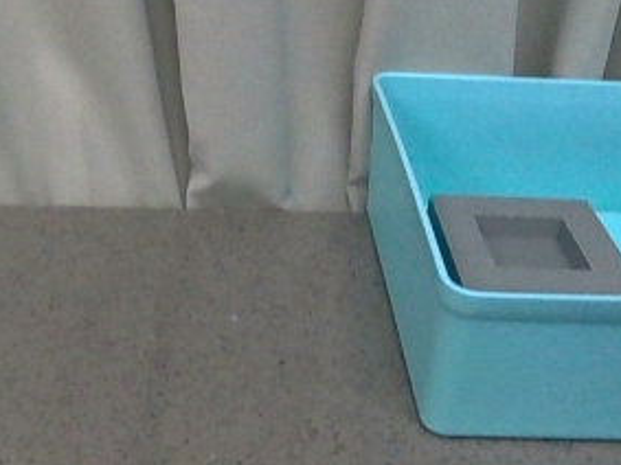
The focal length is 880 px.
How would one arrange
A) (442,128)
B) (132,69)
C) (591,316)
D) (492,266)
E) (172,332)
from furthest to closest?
(442,128) > (132,69) > (172,332) > (492,266) > (591,316)

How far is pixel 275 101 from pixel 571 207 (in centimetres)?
20.0

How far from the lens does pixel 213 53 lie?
0.55m

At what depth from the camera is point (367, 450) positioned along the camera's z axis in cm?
45.2

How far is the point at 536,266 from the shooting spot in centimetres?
47.4

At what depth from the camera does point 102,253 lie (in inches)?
22.57

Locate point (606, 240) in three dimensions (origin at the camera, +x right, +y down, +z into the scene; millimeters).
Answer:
(155, 4, 485)

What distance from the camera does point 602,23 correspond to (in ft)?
1.95

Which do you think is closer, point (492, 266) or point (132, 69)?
point (492, 266)

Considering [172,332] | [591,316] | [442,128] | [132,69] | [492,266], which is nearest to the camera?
[591,316]

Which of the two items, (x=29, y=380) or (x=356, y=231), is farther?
(x=356, y=231)

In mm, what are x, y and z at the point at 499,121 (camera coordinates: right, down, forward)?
(128, -76, 623)

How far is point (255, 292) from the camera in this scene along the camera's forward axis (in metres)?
0.56

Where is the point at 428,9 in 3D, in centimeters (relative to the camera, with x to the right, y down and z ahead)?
(7.4, -14.2, 57.1)

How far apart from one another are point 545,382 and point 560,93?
250 millimetres

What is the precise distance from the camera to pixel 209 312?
0.53 meters

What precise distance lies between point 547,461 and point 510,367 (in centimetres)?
6.6

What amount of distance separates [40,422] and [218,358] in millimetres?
107

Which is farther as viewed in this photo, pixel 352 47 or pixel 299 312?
pixel 352 47

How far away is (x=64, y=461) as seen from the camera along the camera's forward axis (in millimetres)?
423

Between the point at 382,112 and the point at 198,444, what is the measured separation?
23.4 centimetres

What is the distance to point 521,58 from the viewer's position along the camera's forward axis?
0.62m

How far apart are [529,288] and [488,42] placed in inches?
8.55
